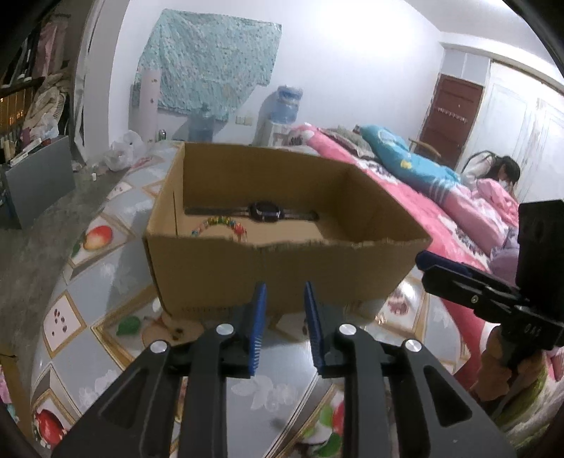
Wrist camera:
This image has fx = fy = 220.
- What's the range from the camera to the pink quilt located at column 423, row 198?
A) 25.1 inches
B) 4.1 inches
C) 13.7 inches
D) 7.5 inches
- A) 25.1 inches
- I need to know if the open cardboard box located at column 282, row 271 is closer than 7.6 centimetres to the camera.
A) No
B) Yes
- A) No
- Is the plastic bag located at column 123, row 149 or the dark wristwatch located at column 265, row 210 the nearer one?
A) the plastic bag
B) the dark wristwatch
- B) the dark wristwatch
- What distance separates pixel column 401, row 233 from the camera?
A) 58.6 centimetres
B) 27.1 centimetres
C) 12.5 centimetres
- B) 27.1 centimetres
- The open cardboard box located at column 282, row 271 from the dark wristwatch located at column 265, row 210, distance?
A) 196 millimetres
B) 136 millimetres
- A) 196 millimetres
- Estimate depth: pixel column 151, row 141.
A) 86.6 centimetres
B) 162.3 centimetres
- B) 162.3 centimetres
